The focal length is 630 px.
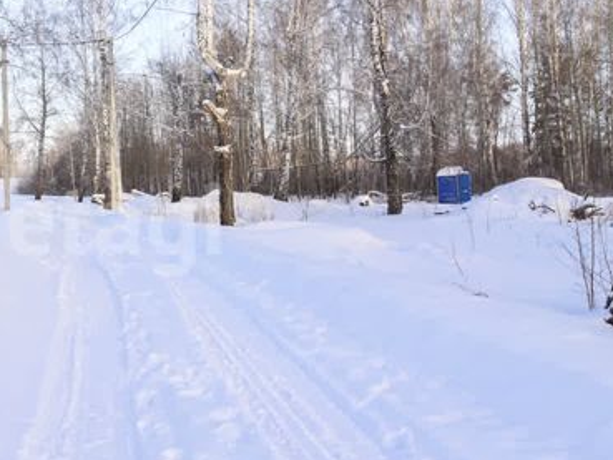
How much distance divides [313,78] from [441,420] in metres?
19.6

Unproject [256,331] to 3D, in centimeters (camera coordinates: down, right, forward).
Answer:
(95, -51, 601)

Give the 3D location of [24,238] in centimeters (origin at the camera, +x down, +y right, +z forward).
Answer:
(18, -611, 1262)

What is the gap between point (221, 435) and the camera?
361 centimetres

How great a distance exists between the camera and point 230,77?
14190mm

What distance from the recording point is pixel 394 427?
3965mm

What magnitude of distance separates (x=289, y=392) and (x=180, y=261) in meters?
6.23

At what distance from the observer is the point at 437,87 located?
26.2 metres

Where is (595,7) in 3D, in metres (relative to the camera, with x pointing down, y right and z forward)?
(-9.36, 11.29, 31.19)

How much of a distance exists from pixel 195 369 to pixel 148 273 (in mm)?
4634

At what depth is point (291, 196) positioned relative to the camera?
25535 millimetres

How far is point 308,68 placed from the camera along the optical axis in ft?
70.5

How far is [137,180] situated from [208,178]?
8.43m

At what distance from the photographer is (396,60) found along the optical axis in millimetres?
22105

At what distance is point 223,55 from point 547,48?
1723cm

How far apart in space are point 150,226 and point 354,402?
11.9 m

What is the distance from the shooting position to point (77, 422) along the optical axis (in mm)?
3636

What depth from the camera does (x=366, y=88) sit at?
25487mm
